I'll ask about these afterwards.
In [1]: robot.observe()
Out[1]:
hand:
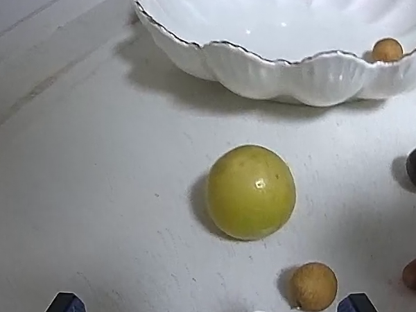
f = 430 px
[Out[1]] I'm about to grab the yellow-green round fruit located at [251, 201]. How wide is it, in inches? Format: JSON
{"result_in": 1.8}
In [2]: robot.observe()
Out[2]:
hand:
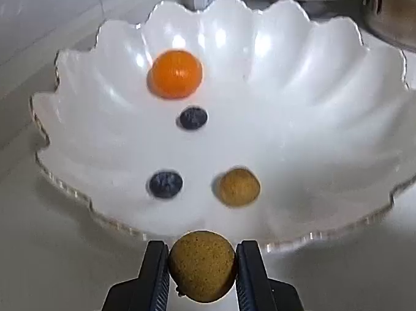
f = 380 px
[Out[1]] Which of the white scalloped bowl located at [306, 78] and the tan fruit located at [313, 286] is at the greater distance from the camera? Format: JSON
{"result": "white scalloped bowl"}
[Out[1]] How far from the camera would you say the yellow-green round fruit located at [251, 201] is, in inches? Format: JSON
{"result_in": 8.0}
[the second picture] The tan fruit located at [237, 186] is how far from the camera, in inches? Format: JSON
{"result_in": 9.2}
